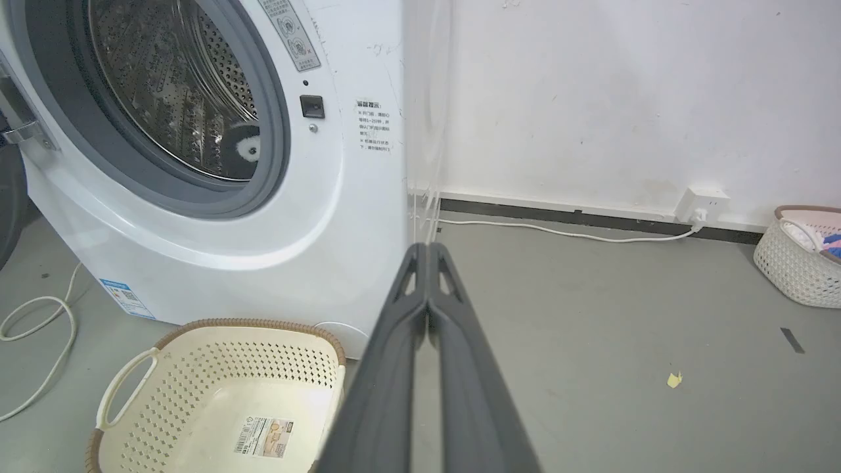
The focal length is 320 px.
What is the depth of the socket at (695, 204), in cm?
78.0
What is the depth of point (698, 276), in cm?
78.9
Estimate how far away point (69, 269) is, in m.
0.775
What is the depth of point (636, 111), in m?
0.734
